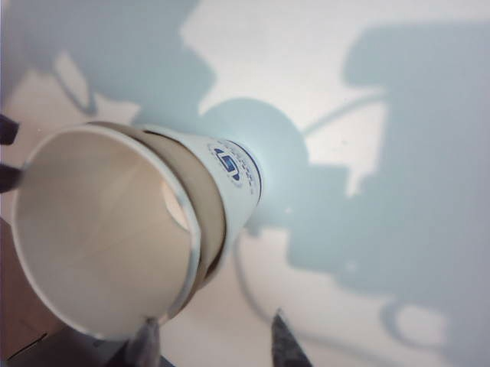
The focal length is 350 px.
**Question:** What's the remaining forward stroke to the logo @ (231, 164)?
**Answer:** 7.4 centimetres

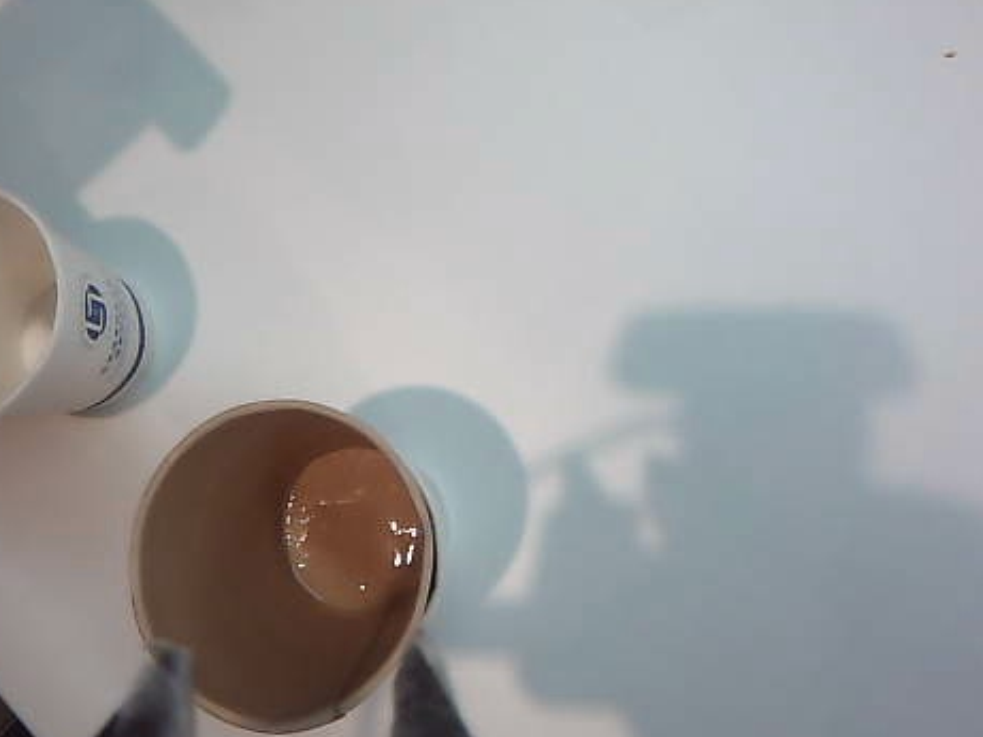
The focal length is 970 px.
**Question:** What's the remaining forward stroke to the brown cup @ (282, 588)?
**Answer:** 14.4 centimetres

